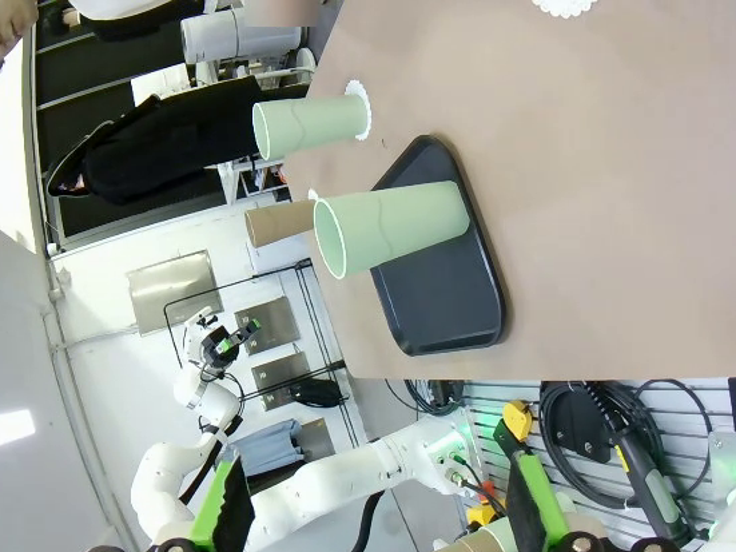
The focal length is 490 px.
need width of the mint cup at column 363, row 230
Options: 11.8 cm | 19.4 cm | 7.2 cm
7.2 cm
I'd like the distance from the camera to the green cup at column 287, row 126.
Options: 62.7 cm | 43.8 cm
62.7 cm
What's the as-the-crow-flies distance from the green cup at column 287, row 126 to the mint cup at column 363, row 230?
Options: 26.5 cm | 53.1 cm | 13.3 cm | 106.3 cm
26.5 cm
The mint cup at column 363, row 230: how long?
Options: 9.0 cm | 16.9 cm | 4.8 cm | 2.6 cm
16.9 cm
